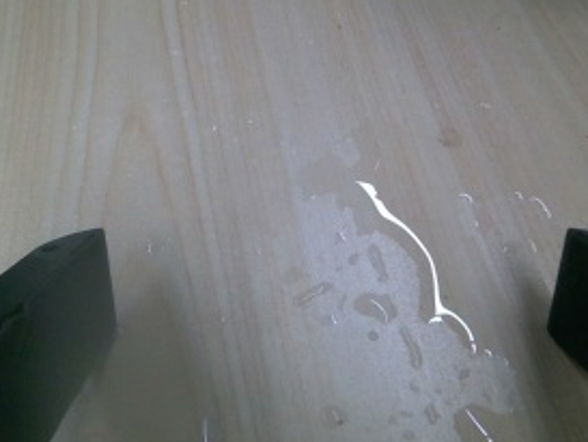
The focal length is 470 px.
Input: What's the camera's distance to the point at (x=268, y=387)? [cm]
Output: approximately 9.2 cm
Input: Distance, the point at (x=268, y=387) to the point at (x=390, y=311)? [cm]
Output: approximately 3.0 cm
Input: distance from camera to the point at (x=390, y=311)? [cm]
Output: approximately 9.9 cm
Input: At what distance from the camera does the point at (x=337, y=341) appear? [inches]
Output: approximately 3.8 in
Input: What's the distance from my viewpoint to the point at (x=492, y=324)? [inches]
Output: approximately 3.8 in
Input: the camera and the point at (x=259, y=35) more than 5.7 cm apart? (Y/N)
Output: Y
